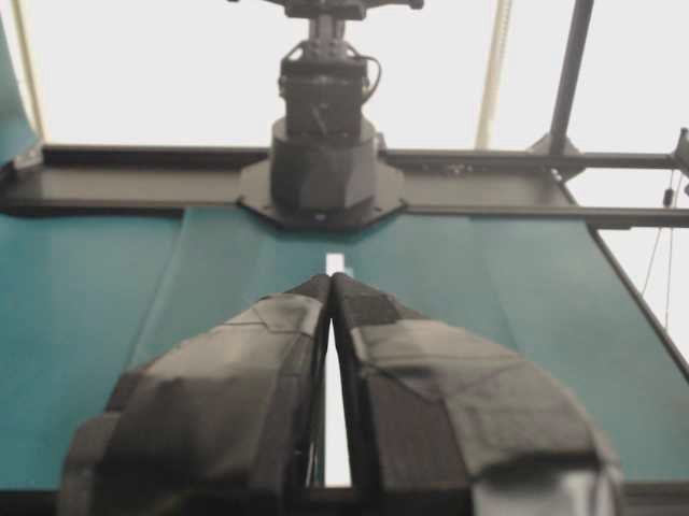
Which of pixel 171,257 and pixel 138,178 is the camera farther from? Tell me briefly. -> Pixel 138,178.
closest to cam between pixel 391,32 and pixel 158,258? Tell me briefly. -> Pixel 158,258 is closer.
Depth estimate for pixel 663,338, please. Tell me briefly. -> 22.5 inches, roughly.
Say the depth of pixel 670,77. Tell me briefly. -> About 56.9 inches.
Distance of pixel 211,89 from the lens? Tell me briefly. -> I'd estimate 56.5 inches.
